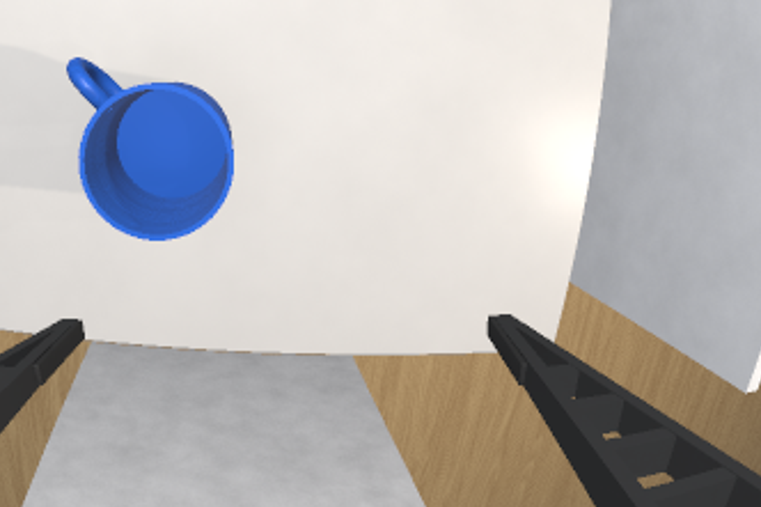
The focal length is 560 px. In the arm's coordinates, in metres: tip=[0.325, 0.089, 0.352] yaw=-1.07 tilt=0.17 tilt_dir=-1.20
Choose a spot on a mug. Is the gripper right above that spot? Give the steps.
Mug: pixel (152, 154)
Spot straight below the gripper: (240, 155)
Gap right in the picture ≈ -0.059 m
Gap up in the picture ≈ 0.005 m
Picture right, in the arm's axes = (cos(yaw), sin(yaw)) = (cos(-1.07), sin(-1.07)) = (0.480, -0.877)
Picture up, in the arm's axes = (-sin(yaw), cos(yaw)) = (0.877, 0.480)
Move = gap right × picture right + gap up × picture up = -0.059 × (0.480, -0.877) + 0.005 × (0.877, 0.480) = (-0.024, 0.054) m
Target = tip + move = (0.325, 0.089) + (-0.024, 0.054) = (0.301, 0.143) m
Length of the move = √((-0.024)² + 0.054²) = 0.059 m
Lined up (within 0.02 m)? 0.059 ≥ 0.02, so no
